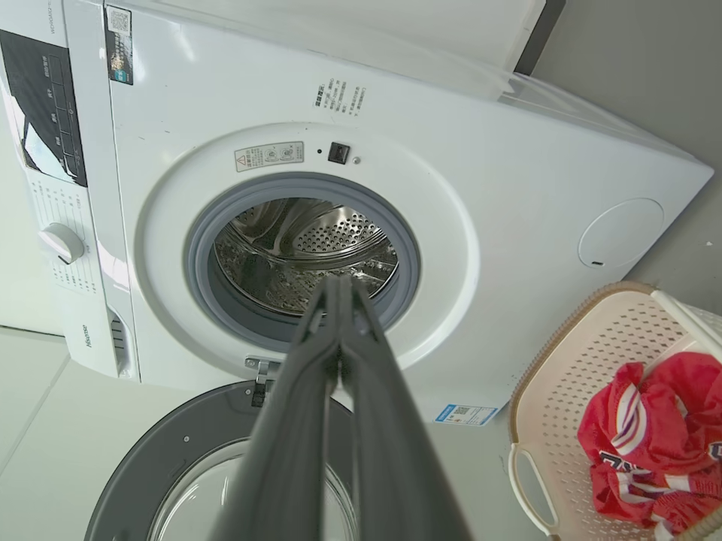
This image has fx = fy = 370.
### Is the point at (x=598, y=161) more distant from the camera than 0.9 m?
No

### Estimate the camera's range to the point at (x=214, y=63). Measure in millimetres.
343 mm

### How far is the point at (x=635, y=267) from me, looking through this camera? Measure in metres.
0.578 m

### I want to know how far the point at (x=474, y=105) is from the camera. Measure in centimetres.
38.8 cm

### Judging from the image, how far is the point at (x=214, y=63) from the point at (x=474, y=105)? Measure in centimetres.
26.1 cm

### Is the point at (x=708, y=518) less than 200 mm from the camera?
No

